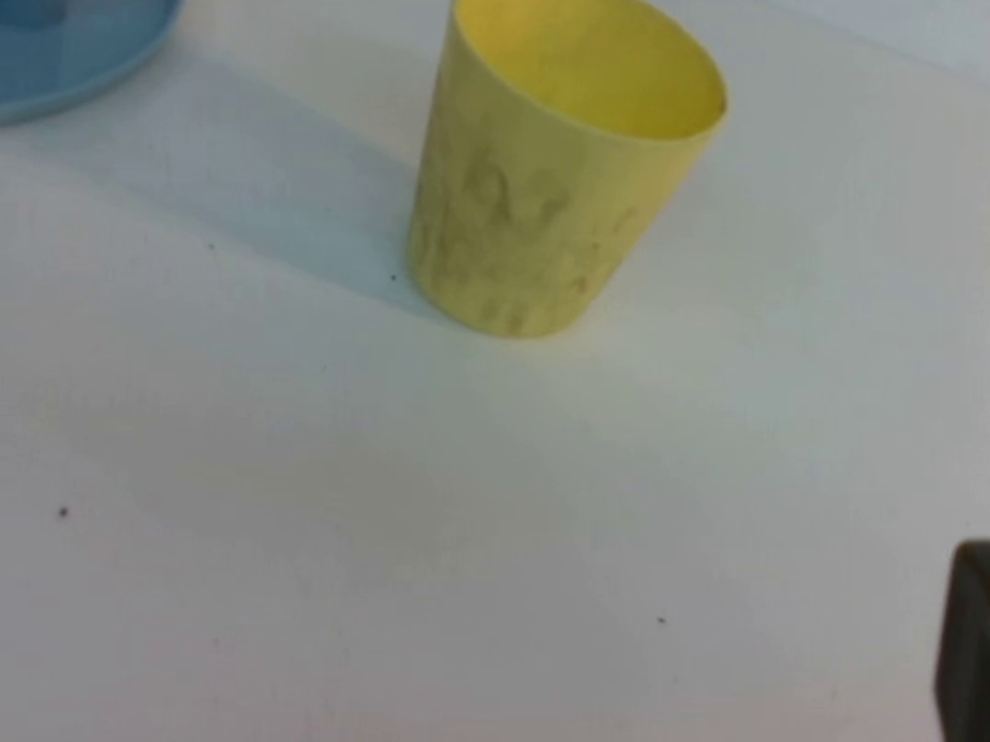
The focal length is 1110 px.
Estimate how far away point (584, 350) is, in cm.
34.1
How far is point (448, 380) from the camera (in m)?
0.312
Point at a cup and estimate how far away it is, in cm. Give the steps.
Position in the image: (551, 153)
Opposite edges: (427, 129), (679, 183)
Span in the image = sqrt((679 - 427)^2 + (183 - 129)^2) = 258 px
Physical span ≈ 6.9 cm
Distance = focal length * physical span / span in the image = 1110 * 6.9 / 258 = 29.7 cm
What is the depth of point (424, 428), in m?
0.297
